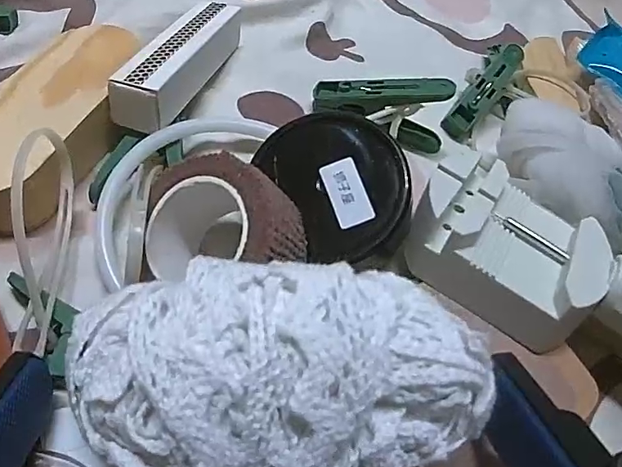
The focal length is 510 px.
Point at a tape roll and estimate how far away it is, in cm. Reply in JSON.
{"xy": [212, 203], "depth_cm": 11.8}
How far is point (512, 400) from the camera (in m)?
0.088
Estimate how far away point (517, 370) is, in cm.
9.5
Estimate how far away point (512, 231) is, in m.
0.133
